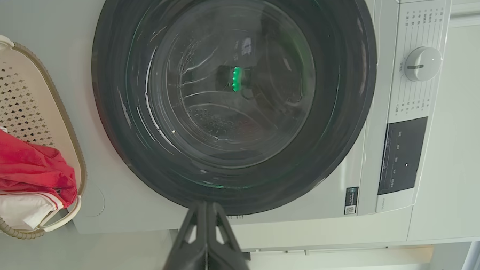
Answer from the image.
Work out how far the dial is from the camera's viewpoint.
36.8 cm.
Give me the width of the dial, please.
5.1 cm.
